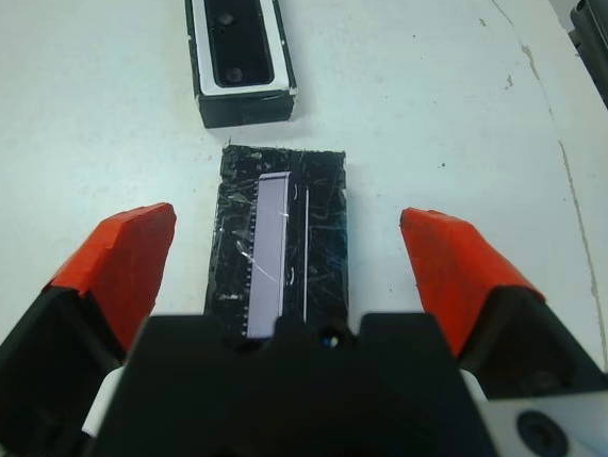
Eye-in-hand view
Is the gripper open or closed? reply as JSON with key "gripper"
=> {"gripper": "open"}
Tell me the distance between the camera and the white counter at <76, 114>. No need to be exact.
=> Estimated at 17 cm.
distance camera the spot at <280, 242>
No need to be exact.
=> I'd estimate 13 cm.
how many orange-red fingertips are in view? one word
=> two
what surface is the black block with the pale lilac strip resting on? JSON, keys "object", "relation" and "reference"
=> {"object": "black block with pale lilac strip", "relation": "on", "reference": "white table"}
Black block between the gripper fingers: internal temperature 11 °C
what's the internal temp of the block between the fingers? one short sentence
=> The block's internal temperature is 11 °C.
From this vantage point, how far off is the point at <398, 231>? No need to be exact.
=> It's about 16 cm away.
